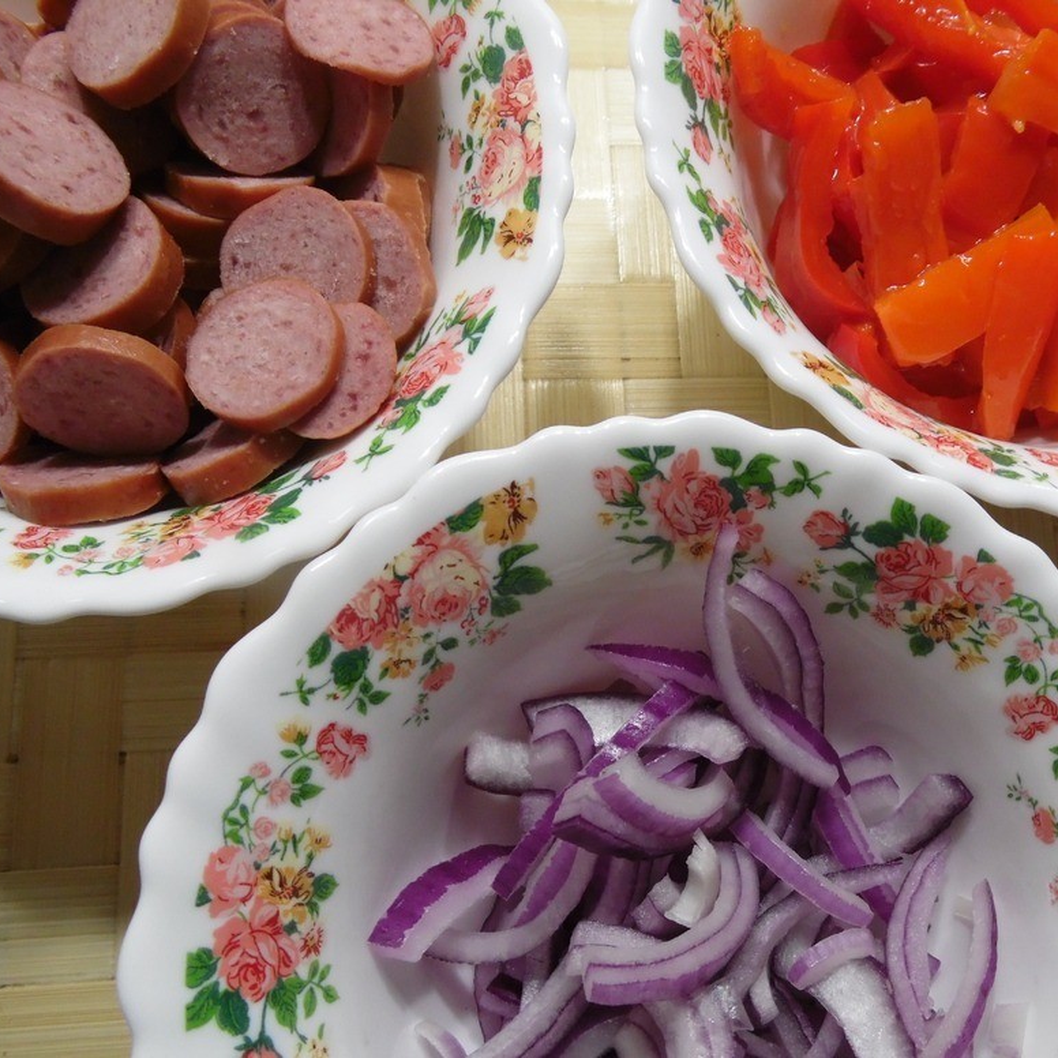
Looking through the camera, the sliced sausage near [36, 160] is about twenty-two centimetres away.
distance from the sliced sausage near [36, 160] to the sliced red onion near [435, 901] is roughly twelve centimetres
Point [23, 567] lies at a distance from point [164, 589] of about two centimetres.
